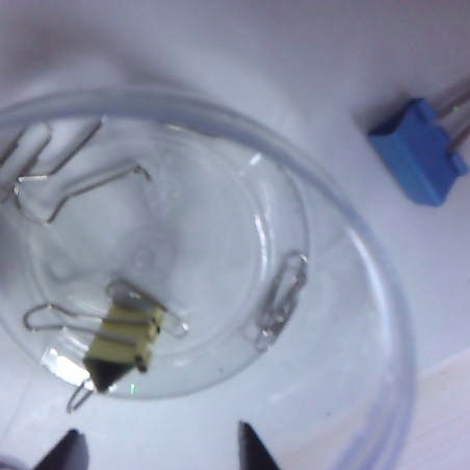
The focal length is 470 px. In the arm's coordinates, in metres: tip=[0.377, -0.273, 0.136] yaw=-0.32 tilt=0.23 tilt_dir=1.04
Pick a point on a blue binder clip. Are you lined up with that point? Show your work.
Blue binder clip: pixel (420, 153)
Where the gripper would land: (171, 321)
Gap right in the image ~ 0.067 m
Gap up in the image ~ 0.054 m
Image right, in the arm's axes = (cos(yaw), sin(yaw)) = (cos(-0.32), sin(-0.32)) = (0.949, -0.315)
Image up, in the arm's axes = (-sin(yaw), cos(yaw)) = (0.315, 0.949)
Move = gap right * image right + gap up * image up = 0.067 * (0.949, -0.315) + 0.054 * (0.315, 0.949) = (0.081, 0.030) m
Goal = tip + move = (0.377, -0.273) + (0.081, 0.030) = (0.458, -0.243) m
Length of the move = sqrt(0.081**2 + 0.030**2) = 0.086 m
Lined up (within 0.02 m)? 0.086 >= 0.02, so no
